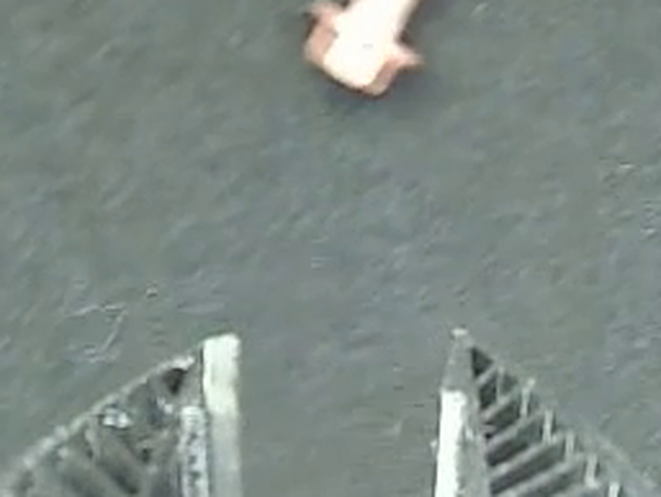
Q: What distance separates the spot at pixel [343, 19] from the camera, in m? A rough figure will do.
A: It's roughly 0.19 m from the lens.
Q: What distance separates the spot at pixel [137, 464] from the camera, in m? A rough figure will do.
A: It's roughly 0.11 m from the lens.
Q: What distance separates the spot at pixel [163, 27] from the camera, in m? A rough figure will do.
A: It's roughly 0.20 m from the lens.
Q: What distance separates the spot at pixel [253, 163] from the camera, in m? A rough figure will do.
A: It's roughly 0.21 m from the lens.
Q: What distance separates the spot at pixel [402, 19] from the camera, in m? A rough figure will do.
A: It's roughly 0.19 m from the lens.
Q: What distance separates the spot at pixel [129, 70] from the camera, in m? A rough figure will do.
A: It's roughly 0.20 m from the lens.
